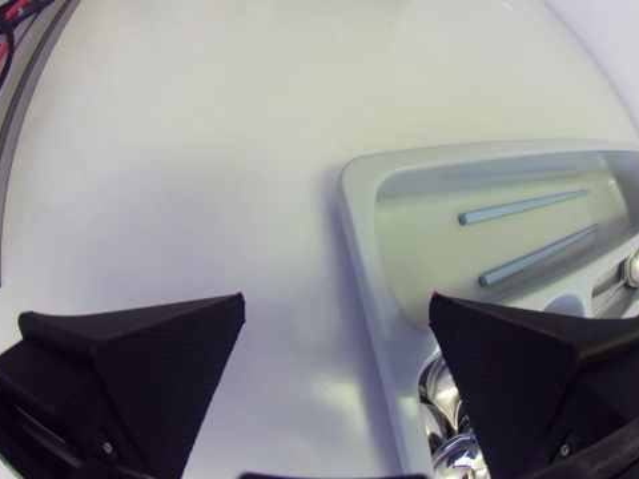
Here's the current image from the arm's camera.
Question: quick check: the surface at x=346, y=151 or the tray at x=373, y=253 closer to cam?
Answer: The closer one is the tray at x=373, y=253.

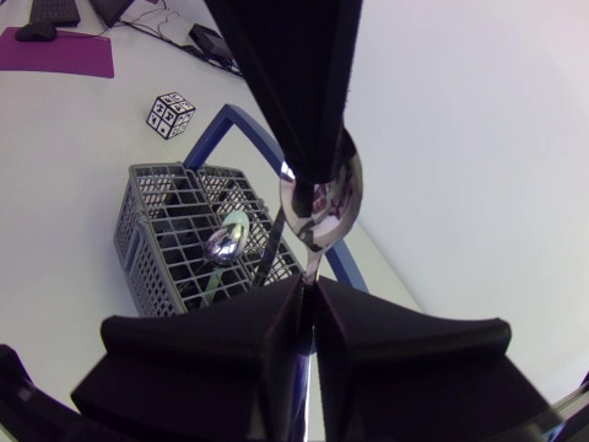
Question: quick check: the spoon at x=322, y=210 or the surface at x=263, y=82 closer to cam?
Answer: The closer one is the surface at x=263, y=82.

